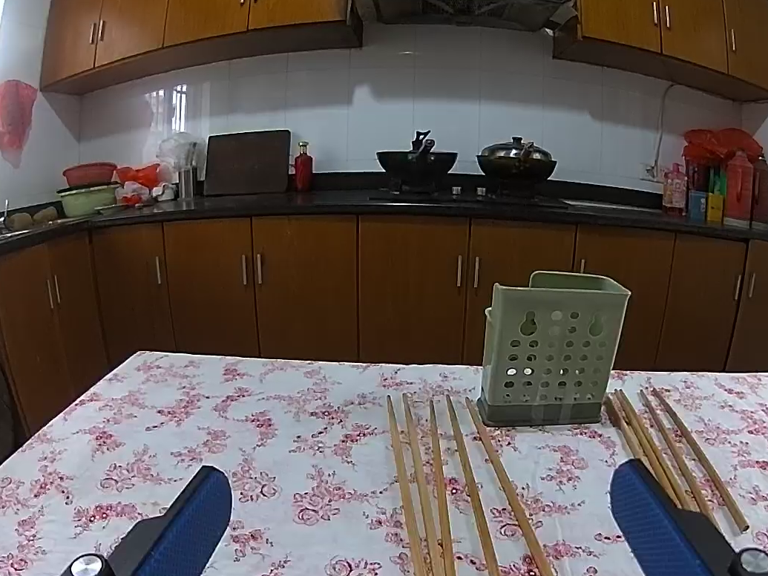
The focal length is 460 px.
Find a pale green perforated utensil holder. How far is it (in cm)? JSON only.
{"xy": [553, 334], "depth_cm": 41.7}
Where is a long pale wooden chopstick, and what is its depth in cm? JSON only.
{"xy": [487, 442], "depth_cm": 41.8}
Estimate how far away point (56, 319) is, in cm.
131.7
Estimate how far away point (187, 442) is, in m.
0.388
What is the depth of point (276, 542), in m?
0.285
